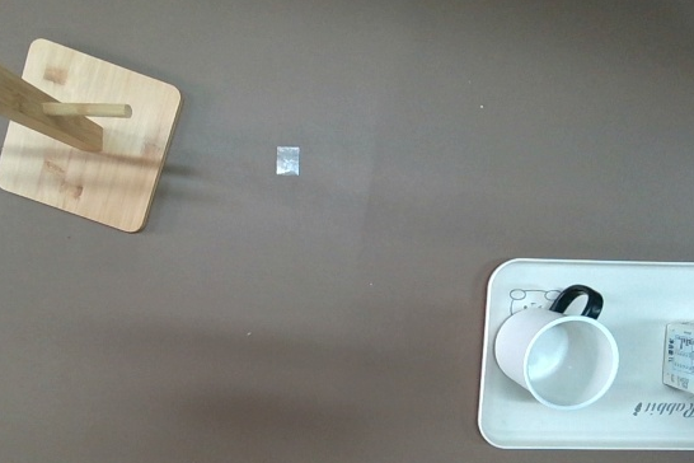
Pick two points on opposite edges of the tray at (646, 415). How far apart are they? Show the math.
True size ≈ 21.9 cm
Edge pixels: (588, 447), (589, 260)
Size in the image = √((589 − 588)² + (447 − 260)²) = 187 px
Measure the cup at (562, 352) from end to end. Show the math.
True size ≈ 10.3 cm
Edge pixels: (511, 378), (609, 330)
Size in the image = √((609 − 511)² + (378 − 330)²) = 109 px
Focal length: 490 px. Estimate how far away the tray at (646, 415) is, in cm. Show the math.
Depth = focal length × true size / size in the image = 490 × 21.9 / 187 = 57.4 cm
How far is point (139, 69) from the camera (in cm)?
51.2
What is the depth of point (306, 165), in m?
0.527
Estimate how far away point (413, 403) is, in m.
0.562
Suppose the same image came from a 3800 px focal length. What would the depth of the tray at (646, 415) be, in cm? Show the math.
Depth = focal length × true size / size in the image = 3800 × 21.9 / 187 = 445.0 cm
